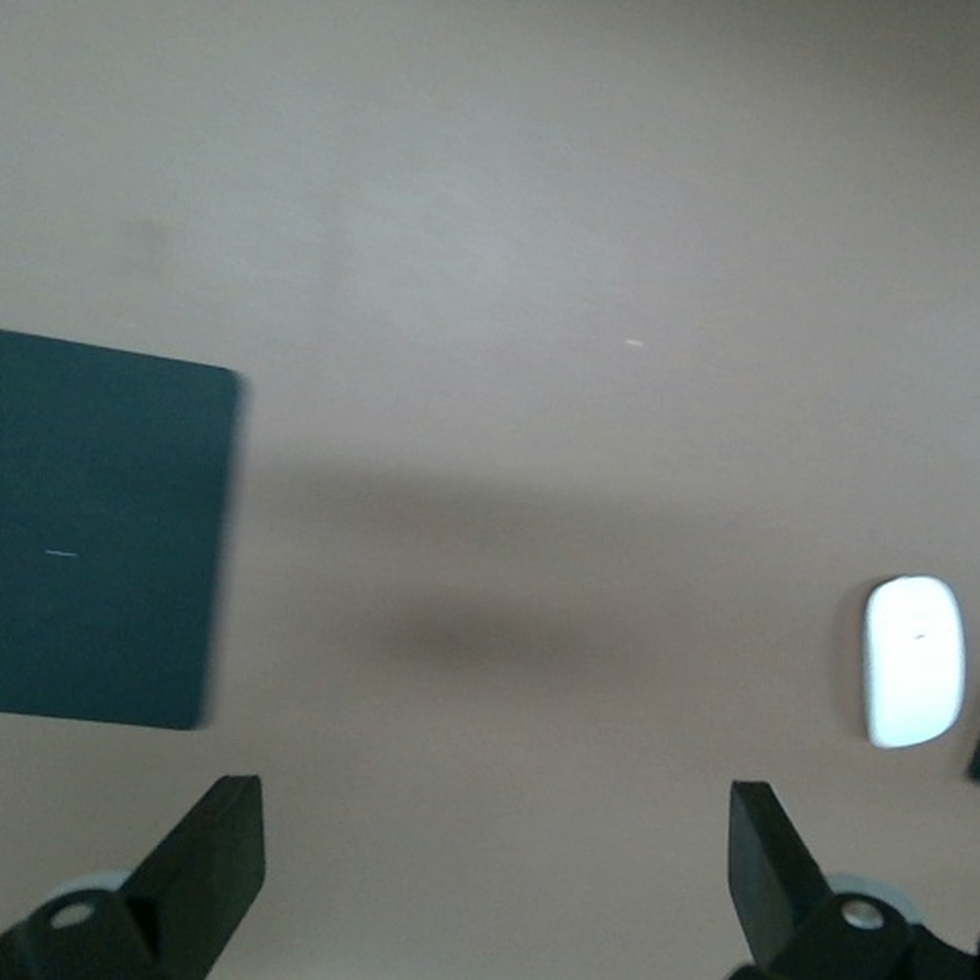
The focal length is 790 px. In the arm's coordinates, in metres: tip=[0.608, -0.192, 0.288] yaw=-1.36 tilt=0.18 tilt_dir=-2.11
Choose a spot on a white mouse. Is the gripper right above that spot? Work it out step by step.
White mouse: pixel (911, 621)
Spot straight below the gripper: (462, 504)
Gap right in the picture ≈ 0.265 m
Gap up in the picture ≈ -0.080 m
Picture right, in the arm's axes = (cos(yaw), sin(yaw)) = (cos(-1.36), sin(-1.36)) = (0.209, -0.978)
Picture up, in the arm's axes = (-sin(yaw), cos(yaw)) = (0.978, 0.209)
Move = gap right * picture right + gap up * picture up = 0.265 * (0.209, -0.978) + (-0.080) * (0.978, 0.209) = (-0.023, -0.276) m
Goal = tip + move = (0.608, -0.192) + (-0.023, -0.276) = (0.585, -0.468) m
Length of the move = sqrt((-0.023)^2 + (-0.276)^2) = 0.277 m
Lined up (within 0.02 m)? 0.277 >= 0.02, so no
